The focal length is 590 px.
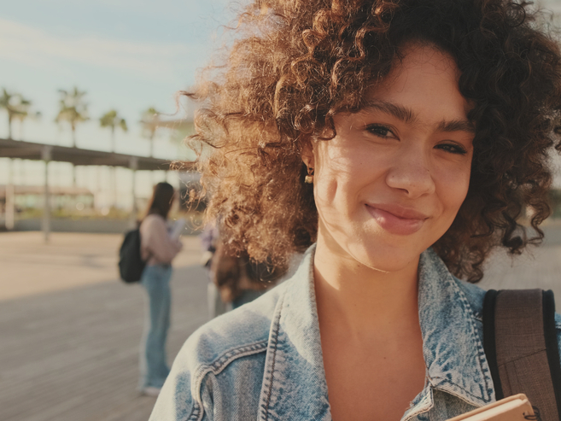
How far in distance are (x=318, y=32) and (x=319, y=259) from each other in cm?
56

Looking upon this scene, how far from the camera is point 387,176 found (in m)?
1.25

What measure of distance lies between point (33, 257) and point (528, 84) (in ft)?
59.4

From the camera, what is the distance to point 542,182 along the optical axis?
67.0 inches

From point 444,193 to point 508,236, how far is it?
0.57m

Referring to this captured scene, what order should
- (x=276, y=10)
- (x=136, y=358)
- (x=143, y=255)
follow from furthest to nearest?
(x=136, y=358) → (x=143, y=255) → (x=276, y=10)

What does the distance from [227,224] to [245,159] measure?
359 millimetres

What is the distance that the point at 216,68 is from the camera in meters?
1.82

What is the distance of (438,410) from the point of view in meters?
1.27

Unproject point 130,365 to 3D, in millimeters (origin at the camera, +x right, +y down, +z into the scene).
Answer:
(-1517, 1577, 6129)

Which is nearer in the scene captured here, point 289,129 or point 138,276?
point 289,129

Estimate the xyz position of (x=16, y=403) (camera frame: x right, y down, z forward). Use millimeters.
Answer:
(-2147, 1576, 5012)

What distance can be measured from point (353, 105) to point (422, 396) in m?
0.66

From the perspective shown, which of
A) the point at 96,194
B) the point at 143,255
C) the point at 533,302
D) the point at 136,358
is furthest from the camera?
the point at 96,194

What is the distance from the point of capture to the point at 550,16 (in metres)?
1.63

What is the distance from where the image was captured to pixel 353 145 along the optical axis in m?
1.29

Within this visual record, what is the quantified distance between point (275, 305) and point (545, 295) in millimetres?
636

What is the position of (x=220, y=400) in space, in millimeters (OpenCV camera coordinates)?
(-124, 400, 1255)

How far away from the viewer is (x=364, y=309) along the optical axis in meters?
1.40

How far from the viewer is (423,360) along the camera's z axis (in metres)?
1.38

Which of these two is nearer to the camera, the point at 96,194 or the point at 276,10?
the point at 276,10

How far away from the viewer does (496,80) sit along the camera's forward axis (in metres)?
1.34

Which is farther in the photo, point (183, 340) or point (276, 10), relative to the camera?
point (183, 340)
